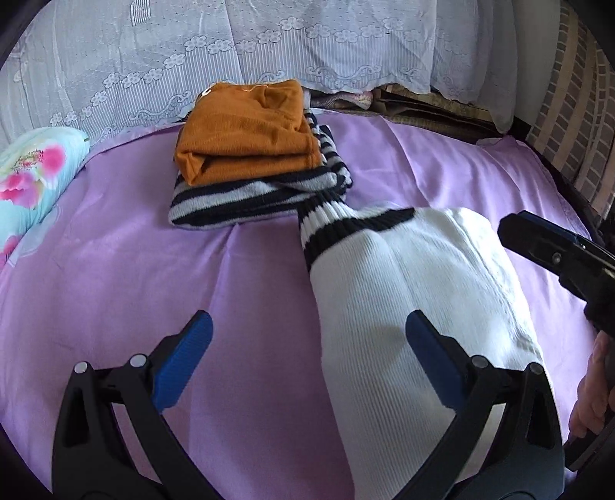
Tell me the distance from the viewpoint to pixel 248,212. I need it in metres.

0.243 m.

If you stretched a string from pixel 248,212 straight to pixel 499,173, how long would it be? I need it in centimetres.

48.5 cm.

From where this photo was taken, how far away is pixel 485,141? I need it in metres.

0.533 m.

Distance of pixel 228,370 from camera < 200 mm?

Yes.

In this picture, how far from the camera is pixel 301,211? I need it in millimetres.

209 mm.

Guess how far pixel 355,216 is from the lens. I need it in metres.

0.186 m.

